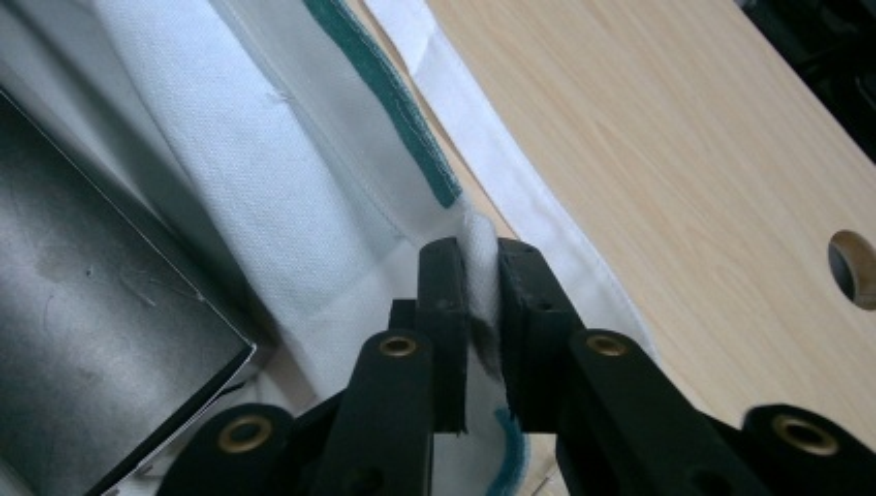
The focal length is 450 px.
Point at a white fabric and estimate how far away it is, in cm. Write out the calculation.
Position in the image: (536, 218)
Edge pixels: (487, 195), (530, 165)
Apparent size = √((530 - 487)² + (195 - 165)²) = 52 px
True size ≈ 2.5 cm
Distance from the camera = focal length · true size / apparent size = 450 · 2.5 / 52 = 21.6 cm
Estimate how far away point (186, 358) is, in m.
0.10
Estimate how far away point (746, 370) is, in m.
0.22
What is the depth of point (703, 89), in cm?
26.5
